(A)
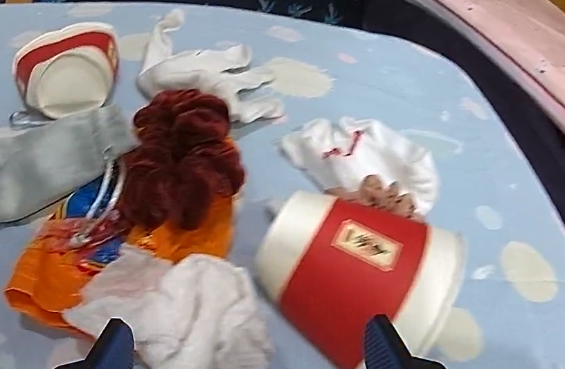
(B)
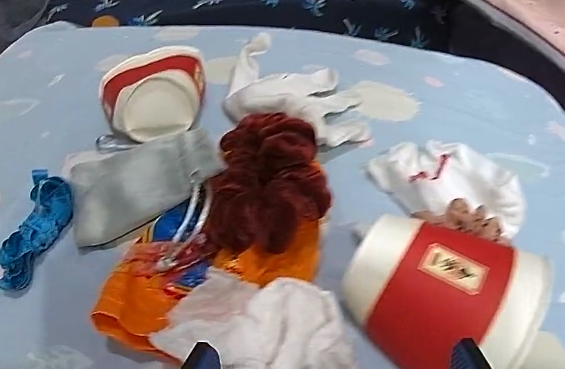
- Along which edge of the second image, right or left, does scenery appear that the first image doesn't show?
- left
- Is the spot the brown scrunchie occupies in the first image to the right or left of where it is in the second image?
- left
